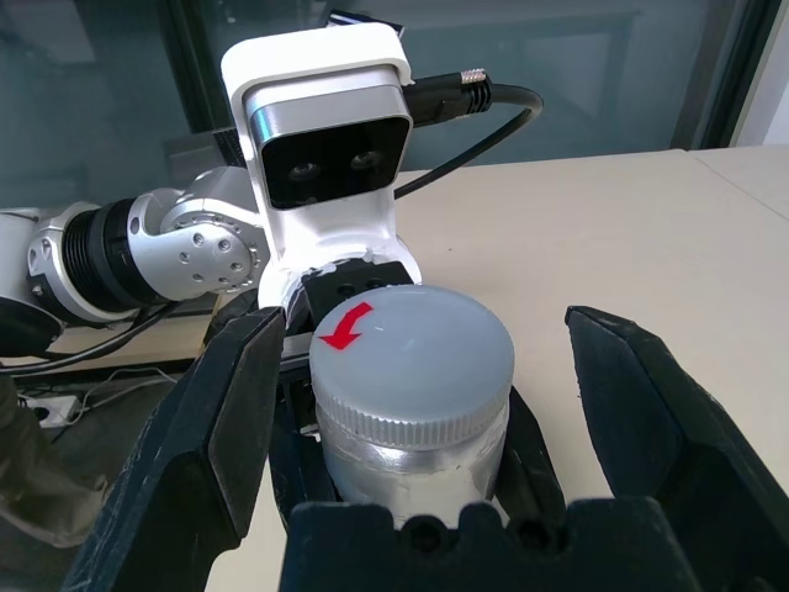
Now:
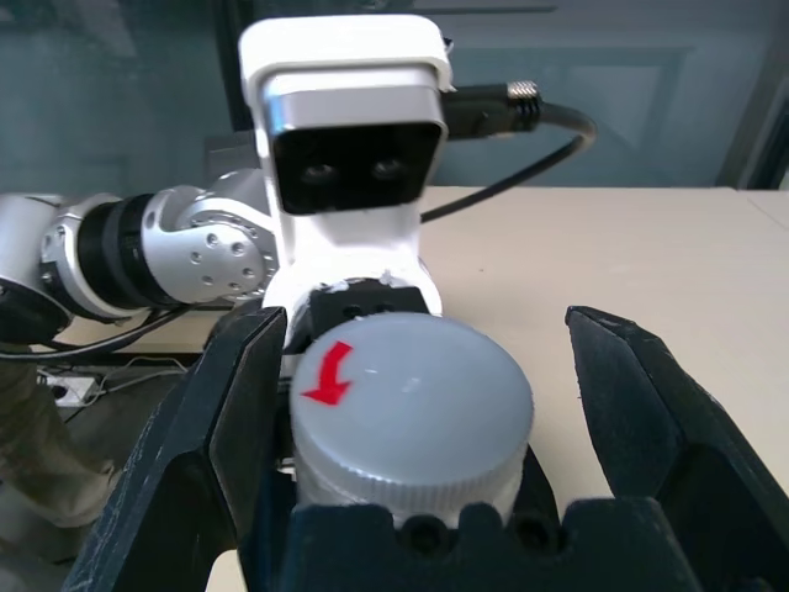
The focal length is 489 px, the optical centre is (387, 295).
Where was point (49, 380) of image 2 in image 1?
[30, 403]
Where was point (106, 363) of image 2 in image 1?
[86, 380]
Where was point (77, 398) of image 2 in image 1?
[60, 418]
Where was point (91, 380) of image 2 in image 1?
[73, 398]
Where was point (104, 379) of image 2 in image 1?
[86, 395]
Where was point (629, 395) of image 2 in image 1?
on the gripper
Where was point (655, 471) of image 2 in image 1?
on the gripper
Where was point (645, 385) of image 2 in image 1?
on the gripper
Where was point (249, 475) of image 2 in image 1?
on the gripper
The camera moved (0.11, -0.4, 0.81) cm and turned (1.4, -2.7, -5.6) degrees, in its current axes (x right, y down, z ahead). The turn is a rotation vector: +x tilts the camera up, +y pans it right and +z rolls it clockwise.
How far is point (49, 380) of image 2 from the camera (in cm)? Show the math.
In image 1: (30, 403)
Lens distortion: small
Without the rotation = (30, 403) rotated by (-1.4, 2.7, 5.6) degrees = (54, 378)
Parallax in x = 54 - 49 = 5 px, too small to triangulate
Depth: about 85.3 cm
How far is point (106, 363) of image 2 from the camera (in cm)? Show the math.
In image 1: (86, 380)
Lens distortion: small
Without the rotation = (86, 380) rotated by (-1.4, 2.7, 5.6) degrees = (109, 362)
Parallax in x = 109 - 106 = 3 px, too small to triangulate
Depth: about 89.8 cm
